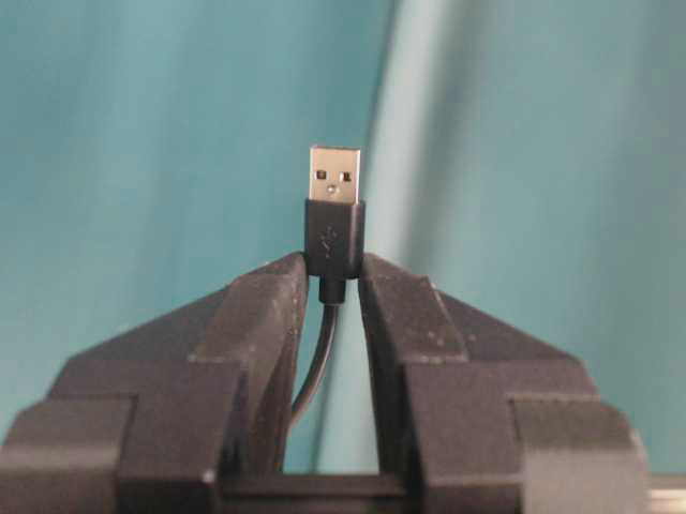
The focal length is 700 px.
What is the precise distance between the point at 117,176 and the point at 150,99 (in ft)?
0.129

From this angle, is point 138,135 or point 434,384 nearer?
point 434,384

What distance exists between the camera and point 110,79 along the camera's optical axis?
0.984 feet

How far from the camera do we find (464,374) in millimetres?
81

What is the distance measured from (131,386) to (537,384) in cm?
4.6

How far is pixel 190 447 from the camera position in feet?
0.221

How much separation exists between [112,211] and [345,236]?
0.658 feet

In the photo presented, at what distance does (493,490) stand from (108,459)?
3.6 centimetres

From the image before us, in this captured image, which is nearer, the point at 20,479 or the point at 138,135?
the point at 20,479

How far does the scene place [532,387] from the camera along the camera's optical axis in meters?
0.079

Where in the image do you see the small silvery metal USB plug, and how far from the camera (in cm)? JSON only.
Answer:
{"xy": [334, 177], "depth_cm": 15.3}

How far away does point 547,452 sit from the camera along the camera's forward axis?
6.8cm

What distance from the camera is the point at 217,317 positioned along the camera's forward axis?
0.325ft

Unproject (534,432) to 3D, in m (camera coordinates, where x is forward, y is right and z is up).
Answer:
(0.071, 0.020, -0.017)

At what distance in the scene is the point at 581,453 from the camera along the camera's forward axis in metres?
0.068

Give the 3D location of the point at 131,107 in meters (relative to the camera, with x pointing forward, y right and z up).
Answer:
(0.315, -0.094, 0.072)

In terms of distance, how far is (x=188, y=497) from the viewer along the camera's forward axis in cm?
6.4
